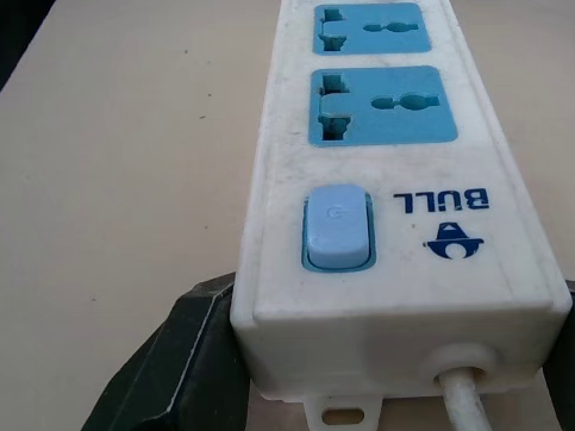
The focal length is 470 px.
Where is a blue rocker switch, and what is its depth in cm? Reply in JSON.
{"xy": [338, 243], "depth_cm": 7.8}
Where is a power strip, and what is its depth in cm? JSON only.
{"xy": [399, 267], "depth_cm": 7.8}
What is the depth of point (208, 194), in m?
0.14
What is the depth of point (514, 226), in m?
0.08
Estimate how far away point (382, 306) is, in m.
0.07
